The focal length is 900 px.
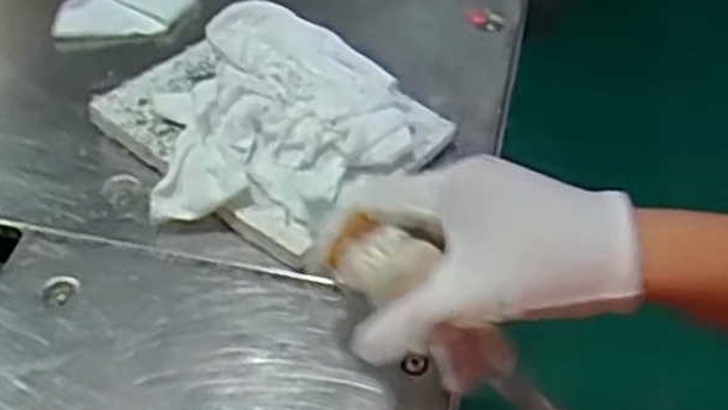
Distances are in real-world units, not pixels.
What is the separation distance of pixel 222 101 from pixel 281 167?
50 millimetres

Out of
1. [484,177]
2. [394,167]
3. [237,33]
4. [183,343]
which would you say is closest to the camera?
[484,177]

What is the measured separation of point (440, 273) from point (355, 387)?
99 mm

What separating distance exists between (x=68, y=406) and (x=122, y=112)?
0.171m

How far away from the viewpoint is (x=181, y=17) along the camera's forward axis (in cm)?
59.2

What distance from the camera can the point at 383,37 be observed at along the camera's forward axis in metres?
0.591

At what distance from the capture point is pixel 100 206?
0.493 metres

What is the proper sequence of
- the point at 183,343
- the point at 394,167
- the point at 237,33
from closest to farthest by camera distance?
the point at 183,343 → the point at 394,167 → the point at 237,33

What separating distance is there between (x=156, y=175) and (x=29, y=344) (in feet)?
0.384

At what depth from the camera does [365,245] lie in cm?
37.9

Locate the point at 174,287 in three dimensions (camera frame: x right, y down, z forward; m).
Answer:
(-0.096, 0.042, 0.466)

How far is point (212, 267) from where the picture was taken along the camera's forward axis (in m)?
0.474

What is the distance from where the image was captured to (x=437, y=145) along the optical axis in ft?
1.656

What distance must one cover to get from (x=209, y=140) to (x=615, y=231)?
232 millimetres

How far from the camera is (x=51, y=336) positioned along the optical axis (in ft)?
1.453

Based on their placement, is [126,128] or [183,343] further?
[126,128]

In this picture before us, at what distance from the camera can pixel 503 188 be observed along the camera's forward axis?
369mm

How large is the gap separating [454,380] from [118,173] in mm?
232

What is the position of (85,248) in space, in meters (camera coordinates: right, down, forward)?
(-0.144, 0.023, 0.481)

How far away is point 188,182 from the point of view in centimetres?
47.4

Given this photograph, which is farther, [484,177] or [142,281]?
[142,281]

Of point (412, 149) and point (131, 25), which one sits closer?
point (412, 149)

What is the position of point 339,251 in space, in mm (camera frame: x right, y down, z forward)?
(-10, 20, 385)
